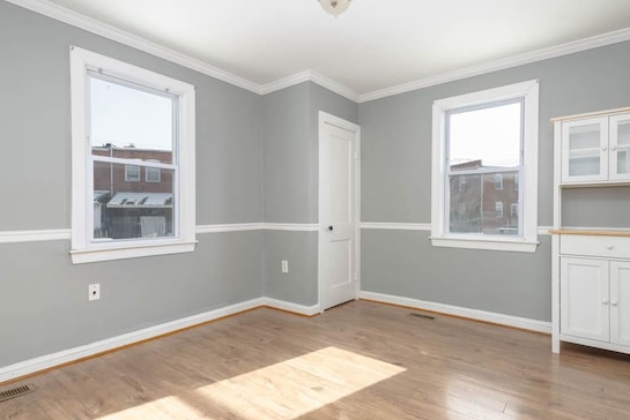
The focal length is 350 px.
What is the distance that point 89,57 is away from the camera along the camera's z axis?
8.60ft

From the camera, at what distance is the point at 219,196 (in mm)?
3584

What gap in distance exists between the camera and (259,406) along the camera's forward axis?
1.95 meters

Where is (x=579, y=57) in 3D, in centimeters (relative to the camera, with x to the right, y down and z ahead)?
(227, -131, 293)

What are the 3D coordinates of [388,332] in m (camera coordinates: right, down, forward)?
(0.67, 1.12, 3.11)

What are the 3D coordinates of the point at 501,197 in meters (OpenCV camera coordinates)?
(1.85, -0.12, 3.40)

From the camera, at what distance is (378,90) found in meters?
4.10

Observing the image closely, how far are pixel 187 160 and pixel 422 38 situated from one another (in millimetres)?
2347

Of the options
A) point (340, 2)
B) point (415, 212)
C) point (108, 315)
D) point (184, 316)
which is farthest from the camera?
point (415, 212)

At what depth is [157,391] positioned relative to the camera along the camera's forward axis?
2117 millimetres

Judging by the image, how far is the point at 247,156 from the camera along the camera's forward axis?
3.88 meters

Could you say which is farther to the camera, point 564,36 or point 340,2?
point 564,36

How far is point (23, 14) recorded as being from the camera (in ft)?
7.68

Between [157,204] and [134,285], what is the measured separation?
732 mm

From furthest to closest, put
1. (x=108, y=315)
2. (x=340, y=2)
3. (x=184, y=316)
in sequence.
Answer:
(x=184, y=316) > (x=108, y=315) > (x=340, y=2)

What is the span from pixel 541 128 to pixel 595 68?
588mm

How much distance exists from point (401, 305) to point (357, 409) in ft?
7.14

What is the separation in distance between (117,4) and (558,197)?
3.59 m

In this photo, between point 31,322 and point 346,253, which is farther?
point 346,253

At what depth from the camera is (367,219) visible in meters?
4.26

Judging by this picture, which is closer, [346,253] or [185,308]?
[185,308]

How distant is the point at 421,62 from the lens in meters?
3.37

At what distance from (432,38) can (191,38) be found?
6.63 feet
